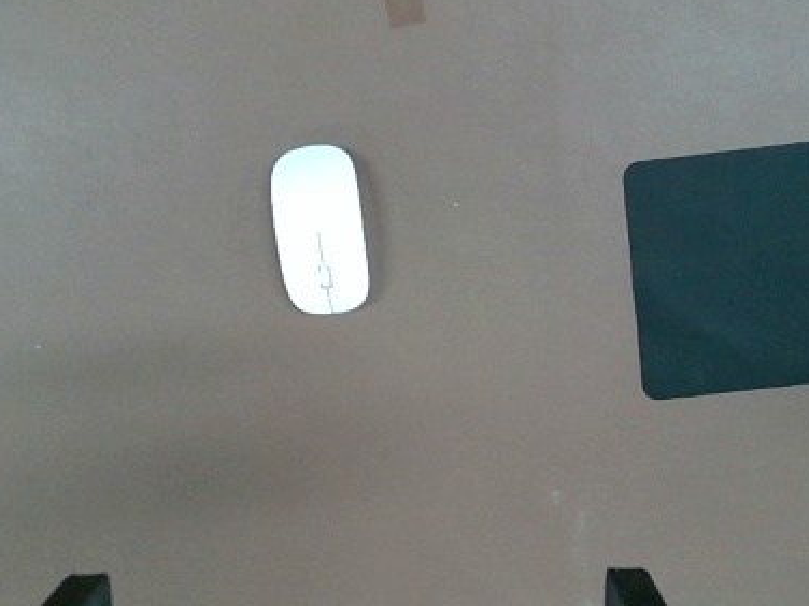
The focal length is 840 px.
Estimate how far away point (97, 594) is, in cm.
14.7
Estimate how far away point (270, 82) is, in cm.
55.2
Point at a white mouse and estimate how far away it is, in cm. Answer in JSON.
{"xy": [315, 196], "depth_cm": 55.3}
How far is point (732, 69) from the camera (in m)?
0.538
